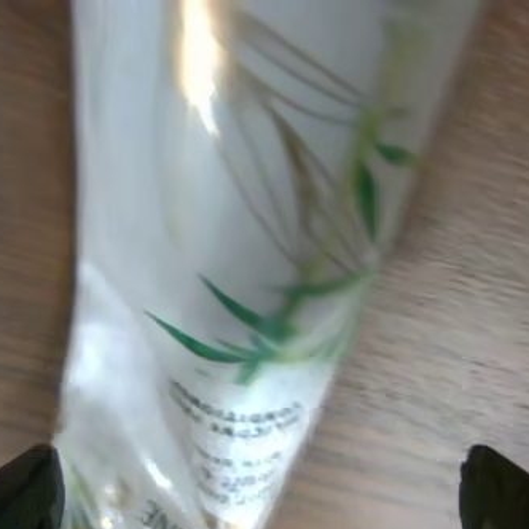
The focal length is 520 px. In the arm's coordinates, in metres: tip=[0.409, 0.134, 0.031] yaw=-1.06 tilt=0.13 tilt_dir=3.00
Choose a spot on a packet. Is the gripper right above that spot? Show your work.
Packet: pixel (260, 102)
Spot straight below the gripper: (263, 379)
Offset right in the image: about -0.002 m
Offset up in the image: about 0.060 m
Image right, in the arm's axes = (cos(yaw), sin(yaw)) = (cos(-1.06), sin(-1.06)) = (0.489, -0.872)
Image up, in the arm's axes = (-sin(yaw), cos(yaw)) = (0.872, 0.489)
Move = offset right * image right + offset up * image up = -0.002 * (0.489, -0.872) + 0.060 * (0.872, 0.489) = (0.051, 0.031) m
New position = tip + move = (0.409, 0.134) + (0.051, 0.031) = (0.460, 0.165) m
Length of the move = sqrt(0.051^2 + 0.031^2) = 0.060 m
Lined up (within 0.02 m)? 0.060 >= 0.02, so no
